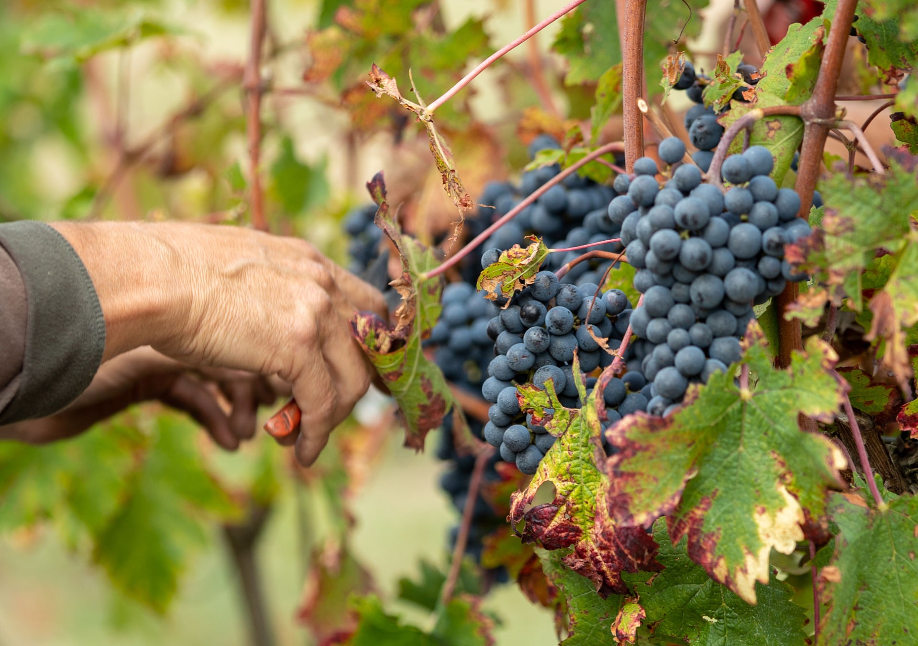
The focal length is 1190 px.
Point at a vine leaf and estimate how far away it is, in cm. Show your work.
Position in the image: (735, 464)
Edges: (631, 525), (835, 379)
Size in pixels = √((835 - 631)² + (525 - 379)²) = 251 px
Physical size ≈ 10.1 cm
Distance from the camera = focal length · physical size / size in pixels = 1190 · 10.1 / 251 = 47.9 cm
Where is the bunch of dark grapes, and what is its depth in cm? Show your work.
Position in the image: (702, 264)
Edges: (664, 413), (730, 156)
Size in pixels = √((730 - 664)² + (413 - 156)²) = 265 px
Physical size ≈ 10.9 cm
Distance from the camera = focal length · physical size / size in pixels = 1190 · 10.9 / 265 = 48.9 cm
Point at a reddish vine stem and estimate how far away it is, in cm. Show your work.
Position in the image: (521, 206)
Edges: (424, 277), (620, 141)
Size in pixels = √((620 - 424)² + (277 - 141)²) = 239 px
Physical size ≈ 12.0 cm
Distance from the camera = focal length · physical size / size in pixels = 1190 · 12.0 / 239 = 59.7 cm
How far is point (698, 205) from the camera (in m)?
0.48
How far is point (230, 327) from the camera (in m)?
0.64
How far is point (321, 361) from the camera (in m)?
0.65
